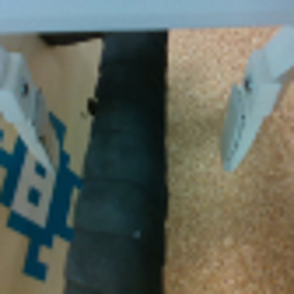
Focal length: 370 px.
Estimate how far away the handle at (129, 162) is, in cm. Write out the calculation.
Actual size ≈ 2.7 cm
Edge pixels: (86, 161), (163, 164)
Apparent size = √((163 - 86)² + (164 - 161)²) = 77 px
Depth = focal length · actual size / apparent size = 370 · 2.7 / 77 = 13.0 cm
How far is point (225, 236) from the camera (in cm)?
26.3
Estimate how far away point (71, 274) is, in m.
0.111
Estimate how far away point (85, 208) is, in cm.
12.1
